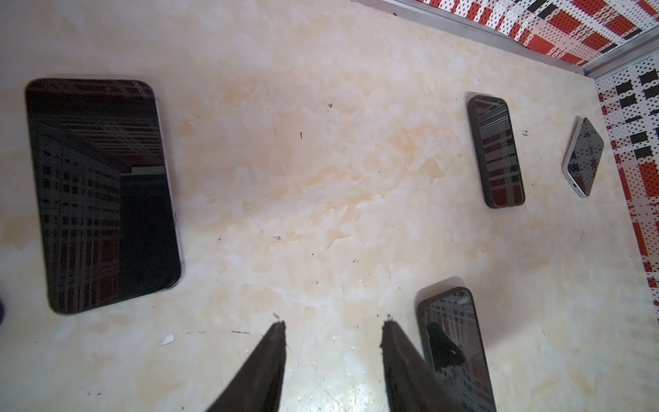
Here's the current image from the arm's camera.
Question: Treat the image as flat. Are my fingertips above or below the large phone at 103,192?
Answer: Below.

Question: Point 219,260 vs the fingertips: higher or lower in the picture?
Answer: Higher.

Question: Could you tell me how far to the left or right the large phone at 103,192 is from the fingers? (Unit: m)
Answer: Left by 0.155 m.

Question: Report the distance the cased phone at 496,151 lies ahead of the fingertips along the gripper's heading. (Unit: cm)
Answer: 25.2 cm.

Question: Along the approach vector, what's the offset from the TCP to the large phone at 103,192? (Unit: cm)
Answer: 8.4 cm.

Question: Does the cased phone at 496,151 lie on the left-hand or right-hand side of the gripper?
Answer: Right.

